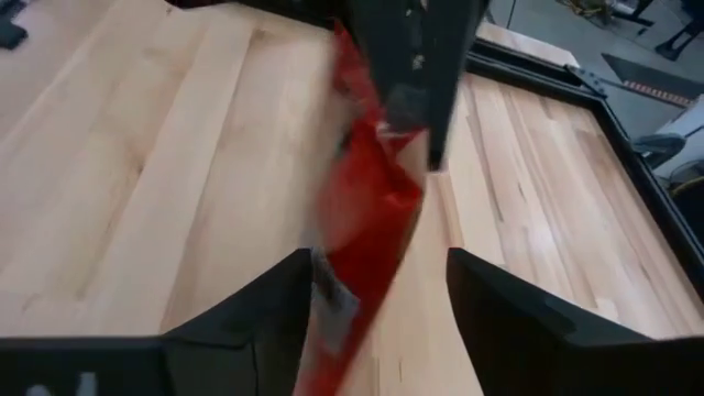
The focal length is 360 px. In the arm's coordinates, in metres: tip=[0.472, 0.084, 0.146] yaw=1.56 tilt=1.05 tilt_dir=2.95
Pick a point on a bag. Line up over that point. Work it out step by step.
Bag: pixel (369, 209)
Spot straight below the gripper: (297, 371)
Gap right in the image ~ -0.017 m (as if seen from straight overhead; perspective puts the point's pixel right of the landing spot)
Gap up in the image ~ -0.005 m (as if seen from straight overhead; perspective puts the point's pixel above the landing spot)
Image right, in the arm's axes = (cos(yaw), sin(yaw)) = (cos(1.56), sin(1.56)) = (0.011, 1.000)
Image up, in the arm's axes = (-sin(yaw), cos(yaw)) = (-1.000, 0.011)
Move = gap right * image right + gap up * image up = -0.017 * (0.011, 1.000) + (-0.005) * (-1.000, 0.011) = (0.005, -0.017) m
Target = tip + move = (0.472, 0.084) + (0.005, -0.017) = (0.477, 0.067) m
Length of the move = sqrt(0.005**2 + (-0.017)**2) = 0.018 m
Lined up before moving (within 0.02 m)? 0.018 < 0.02, so yes
